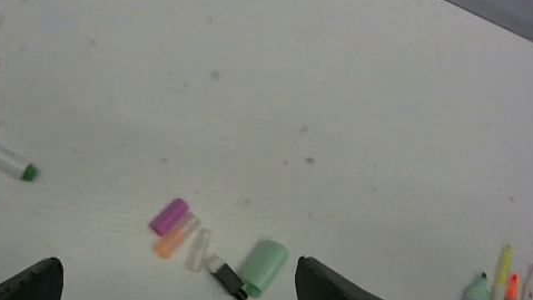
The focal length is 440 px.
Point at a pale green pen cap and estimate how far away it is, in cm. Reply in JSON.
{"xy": [266, 258], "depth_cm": 33.7}
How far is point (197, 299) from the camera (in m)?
0.330
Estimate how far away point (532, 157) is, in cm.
47.1
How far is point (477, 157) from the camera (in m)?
0.443
